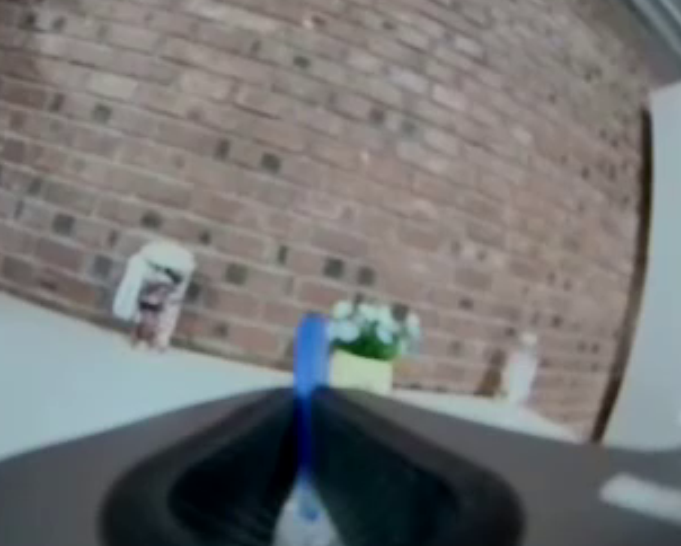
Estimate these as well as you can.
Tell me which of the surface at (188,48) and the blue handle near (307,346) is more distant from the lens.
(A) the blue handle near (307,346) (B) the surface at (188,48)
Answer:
B
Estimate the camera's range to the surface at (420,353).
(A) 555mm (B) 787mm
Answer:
B
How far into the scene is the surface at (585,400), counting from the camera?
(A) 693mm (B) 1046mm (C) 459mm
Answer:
B
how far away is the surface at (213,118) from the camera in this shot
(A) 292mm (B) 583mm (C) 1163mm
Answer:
B
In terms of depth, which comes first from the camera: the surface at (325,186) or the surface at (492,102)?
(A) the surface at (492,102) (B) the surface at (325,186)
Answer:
B
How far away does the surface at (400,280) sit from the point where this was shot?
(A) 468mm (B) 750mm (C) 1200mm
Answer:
B
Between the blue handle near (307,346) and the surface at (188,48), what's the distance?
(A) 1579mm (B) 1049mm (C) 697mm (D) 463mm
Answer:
C
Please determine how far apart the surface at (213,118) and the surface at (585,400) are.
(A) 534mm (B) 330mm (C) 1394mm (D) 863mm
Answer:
C
